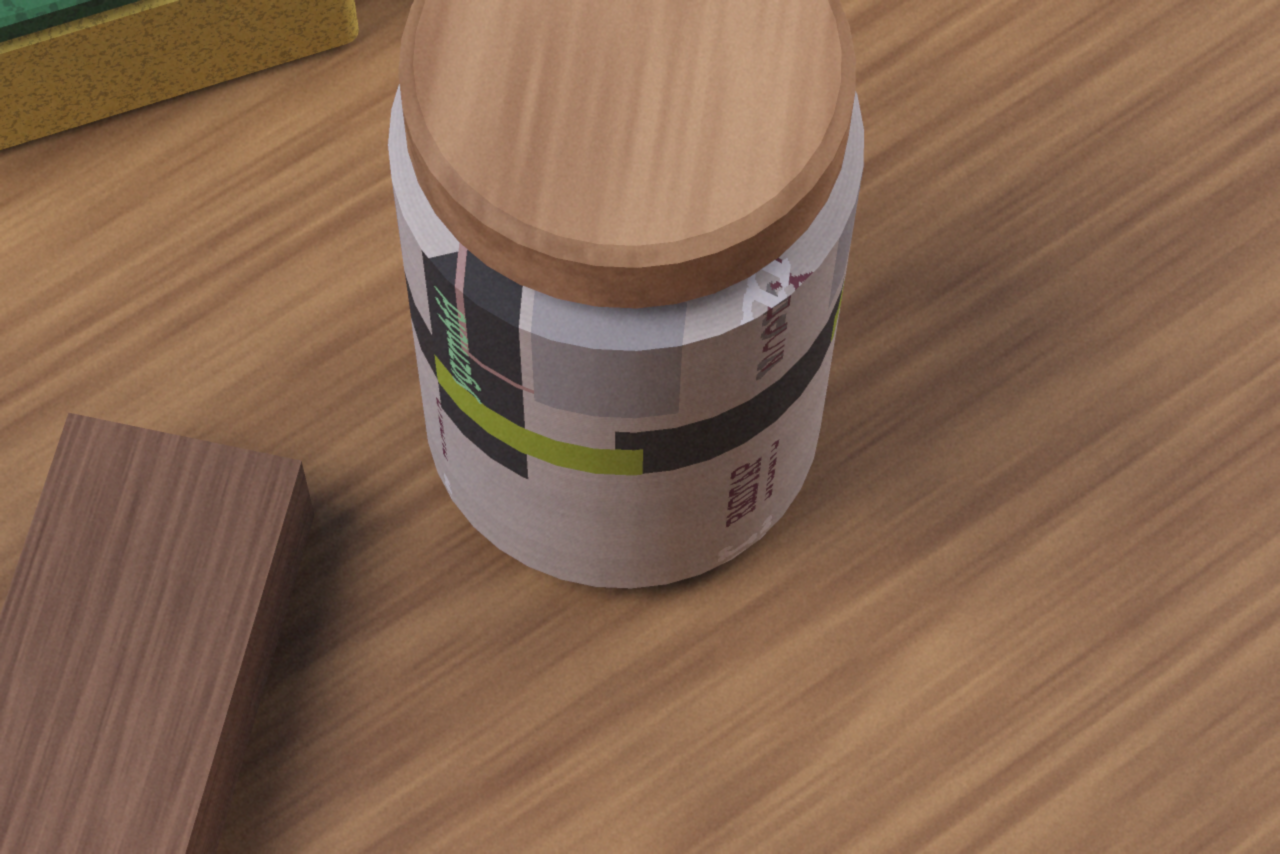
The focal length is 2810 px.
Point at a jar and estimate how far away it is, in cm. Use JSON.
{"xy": [625, 267], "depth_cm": 34.8}
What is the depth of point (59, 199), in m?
0.474
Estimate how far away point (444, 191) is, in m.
0.353
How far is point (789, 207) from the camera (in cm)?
35.2
